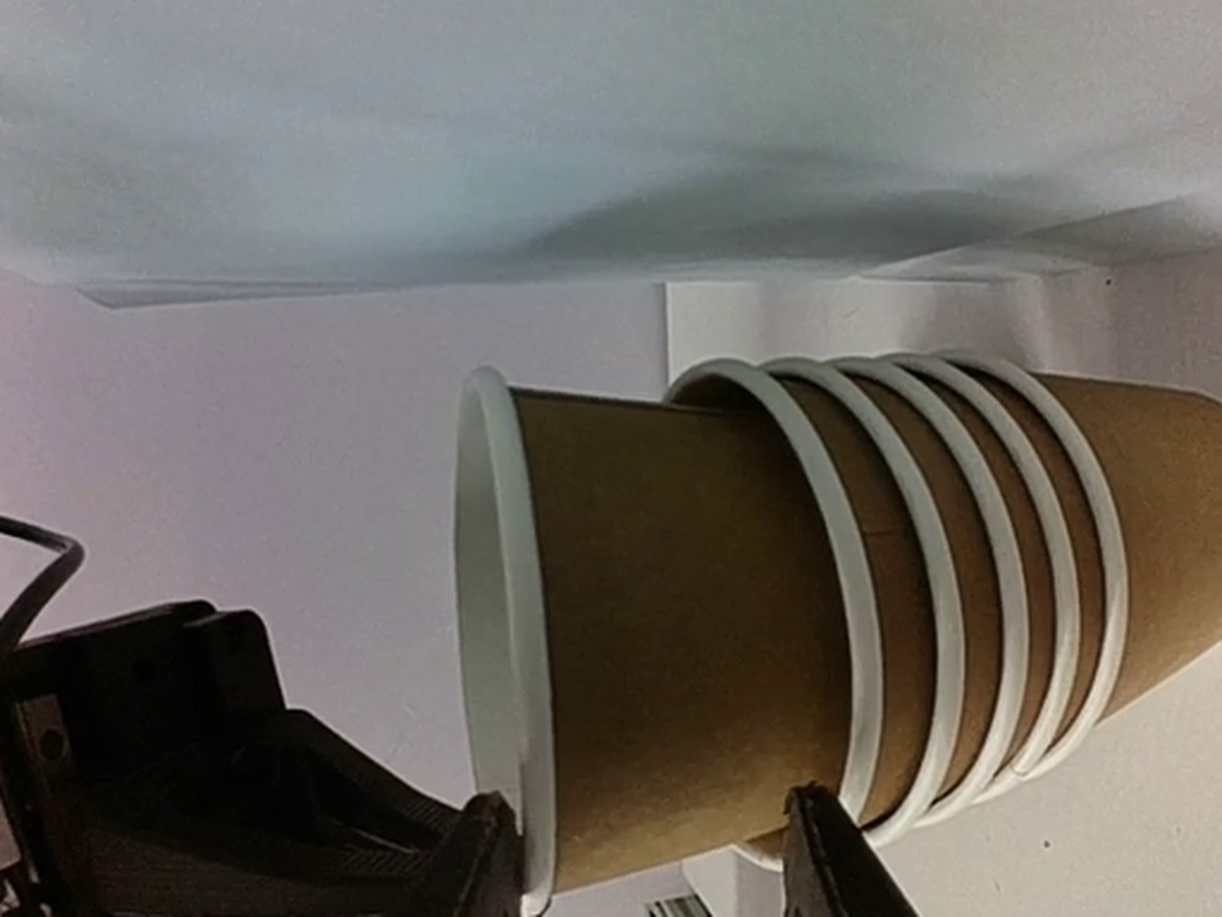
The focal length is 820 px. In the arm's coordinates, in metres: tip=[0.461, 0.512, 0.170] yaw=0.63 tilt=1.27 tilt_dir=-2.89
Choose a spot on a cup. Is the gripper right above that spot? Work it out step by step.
Cup: at (652, 629)
Going straight down, the gripper lands at: (717, 819)
Offset right in the picture ≈ -0.003 m
Offset up in the picture ≈ 0.027 m
Picture right, in the arm's axes = (cos(yaw), sin(yaw)) = (cos(0.63), sin(0.63)) = (0.808, 0.589)
Picture up, in the arm's axes = (-sin(yaw), cos(yaw)) = (-0.589, 0.808)
Move = offset right * picture right + offset up * picture up = -0.003 * (0.808, 0.589) + 0.027 * (-0.589, 0.808) = (-0.018, 0.020) m
Target = tip + move = (0.461, 0.512) + (-0.018, 0.020) = (0.443, 0.532) m
Distance to move = sqrt((-0.018)^2 + 0.020^2) = 0.027 m
Lined up (within 0.02 m)? 0.027 >= 0.02, so no
